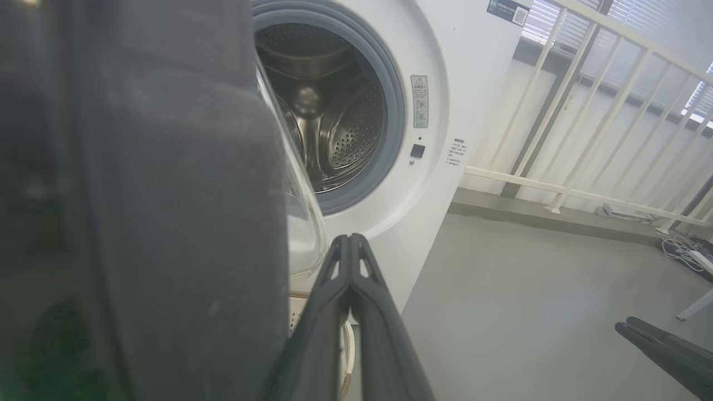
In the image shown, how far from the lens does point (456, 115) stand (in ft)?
1.414

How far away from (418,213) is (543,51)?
3.698 feet

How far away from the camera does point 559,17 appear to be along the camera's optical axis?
41.38 inches

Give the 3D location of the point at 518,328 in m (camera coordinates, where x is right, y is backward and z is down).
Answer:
(0.460, -0.773, 0.382)

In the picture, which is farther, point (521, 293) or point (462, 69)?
point (521, 293)

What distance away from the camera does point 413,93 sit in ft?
1.387

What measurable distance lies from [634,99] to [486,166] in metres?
0.761

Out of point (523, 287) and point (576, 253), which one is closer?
point (523, 287)

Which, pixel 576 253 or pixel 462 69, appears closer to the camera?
pixel 462 69

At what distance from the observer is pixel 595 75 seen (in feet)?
4.014

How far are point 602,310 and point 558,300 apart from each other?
0.558 feet

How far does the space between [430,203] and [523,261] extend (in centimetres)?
88.5

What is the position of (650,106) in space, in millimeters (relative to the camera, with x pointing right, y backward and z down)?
(1468, -1298, -448)

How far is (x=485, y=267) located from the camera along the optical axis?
1.036 m

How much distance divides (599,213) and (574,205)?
0.739 feet

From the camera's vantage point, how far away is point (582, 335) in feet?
2.639

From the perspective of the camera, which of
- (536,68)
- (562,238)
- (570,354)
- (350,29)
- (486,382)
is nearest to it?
(350,29)

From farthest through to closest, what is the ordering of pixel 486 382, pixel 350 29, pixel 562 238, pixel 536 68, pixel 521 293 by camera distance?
1. pixel 562 238
2. pixel 536 68
3. pixel 521 293
4. pixel 486 382
5. pixel 350 29

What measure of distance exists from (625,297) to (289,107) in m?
1.436

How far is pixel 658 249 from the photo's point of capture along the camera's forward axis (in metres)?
1.630

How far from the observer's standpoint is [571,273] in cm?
113.1

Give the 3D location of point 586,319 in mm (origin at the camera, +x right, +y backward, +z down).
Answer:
(760, -881, 411)

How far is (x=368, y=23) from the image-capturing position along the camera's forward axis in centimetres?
36.7
